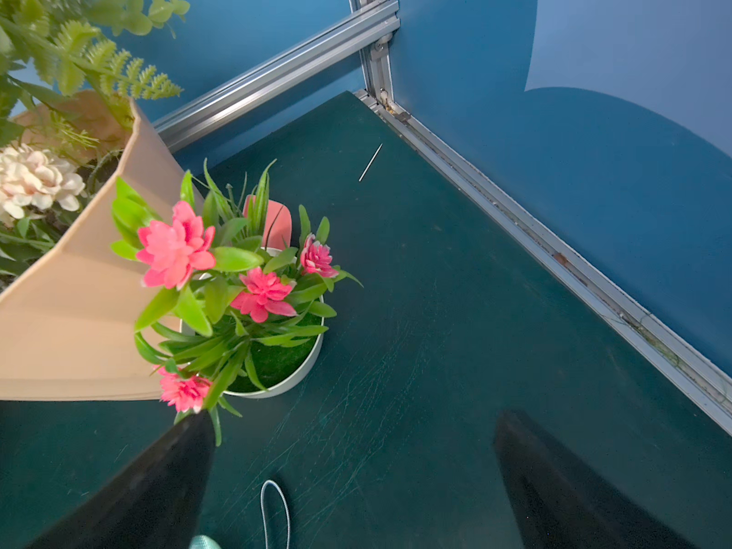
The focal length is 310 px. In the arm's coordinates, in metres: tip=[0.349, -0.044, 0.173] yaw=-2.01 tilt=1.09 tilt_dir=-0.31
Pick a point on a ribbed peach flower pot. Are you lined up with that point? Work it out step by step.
Ribbed peach flower pot: at (45, 346)
Spot straight below the gripper: (401, 469)
Gap right in the picture ≈ -0.172 m
Gap up in the picture ≈ 0.044 m
Picture right, in the arm's axes = (cos(yaw), sin(yaw)) = (cos(-2.01), sin(-2.01)) = (-0.425, -0.905)
Picture up, in the arm's axes = (-sin(yaw), cos(yaw)) = (0.905, -0.425)
Move = gap right × picture right + gap up × picture up = -0.172 × (-0.425, -0.905) + 0.044 × (0.905, -0.425) = (0.113, 0.137) m
Goal = tip + move = (0.349, -0.044) + (0.113, 0.137) = (0.462, 0.093) m
Distance to move = √(0.113² + 0.137²) = 0.178 m
Lined up (within 0.02 m)? 0.178 ≥ 0.02, so no
